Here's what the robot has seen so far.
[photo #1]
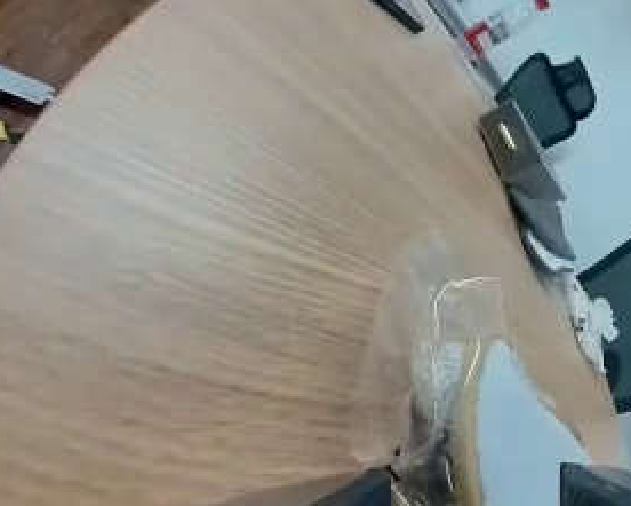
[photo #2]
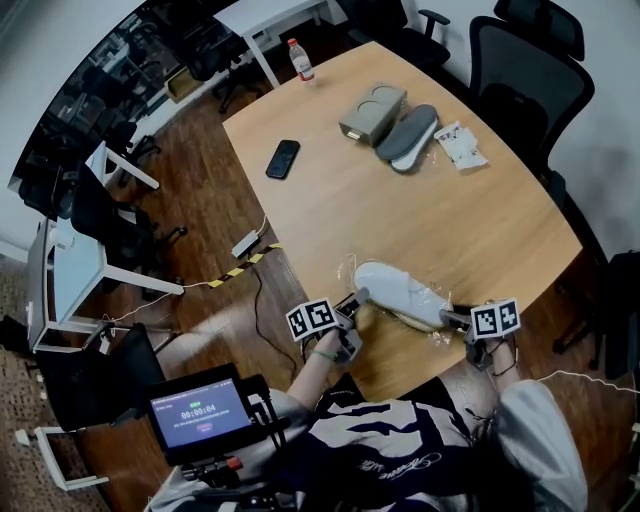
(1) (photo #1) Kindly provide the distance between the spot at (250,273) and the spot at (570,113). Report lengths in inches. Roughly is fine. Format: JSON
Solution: {"estimate_in": 75}
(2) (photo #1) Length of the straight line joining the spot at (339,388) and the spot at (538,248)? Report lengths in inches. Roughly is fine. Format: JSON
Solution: {"estimate_in": 15}
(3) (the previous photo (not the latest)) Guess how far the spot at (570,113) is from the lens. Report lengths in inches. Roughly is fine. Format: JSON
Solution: {"estimate_in": 54}
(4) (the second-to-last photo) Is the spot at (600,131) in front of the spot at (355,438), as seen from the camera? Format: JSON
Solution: {"estimate": false}
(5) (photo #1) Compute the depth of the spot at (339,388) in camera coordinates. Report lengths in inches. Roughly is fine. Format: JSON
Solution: {"estimate_in": 5}
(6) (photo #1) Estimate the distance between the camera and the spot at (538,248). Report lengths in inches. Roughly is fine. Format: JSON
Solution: {"estimate_in": 15}
